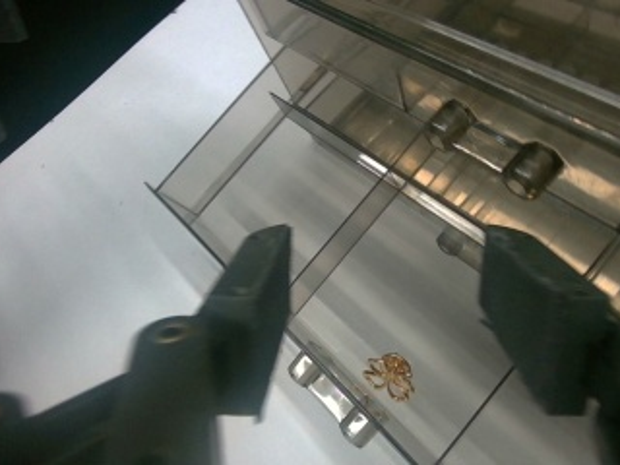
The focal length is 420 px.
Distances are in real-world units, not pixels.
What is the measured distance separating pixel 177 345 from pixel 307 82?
0.151m

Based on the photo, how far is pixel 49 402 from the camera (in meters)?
0.224

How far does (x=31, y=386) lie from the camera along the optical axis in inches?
9.12

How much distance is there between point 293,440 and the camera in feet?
0.570

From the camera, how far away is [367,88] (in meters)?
0.141

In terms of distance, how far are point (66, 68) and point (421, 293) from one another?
31.5cm

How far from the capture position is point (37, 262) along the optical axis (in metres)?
0.269

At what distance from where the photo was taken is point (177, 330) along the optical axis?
0.228 feet

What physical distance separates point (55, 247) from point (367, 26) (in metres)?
0.240

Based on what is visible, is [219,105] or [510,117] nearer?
[510,117]

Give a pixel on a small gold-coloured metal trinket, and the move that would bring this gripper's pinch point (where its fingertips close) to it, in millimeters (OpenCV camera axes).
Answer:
(388, 374), offset (6, 39, 20)

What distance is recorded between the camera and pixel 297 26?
0.475 feet

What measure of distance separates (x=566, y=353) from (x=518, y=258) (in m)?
0.020

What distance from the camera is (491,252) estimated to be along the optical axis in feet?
0.293

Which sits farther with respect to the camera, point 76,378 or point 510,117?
point 76,378

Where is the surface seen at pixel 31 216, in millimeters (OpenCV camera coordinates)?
(-179, -11, 289)

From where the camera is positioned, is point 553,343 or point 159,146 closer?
point 553,343

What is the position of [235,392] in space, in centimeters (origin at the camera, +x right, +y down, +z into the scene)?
(-1.2, 2.6, 7.1)
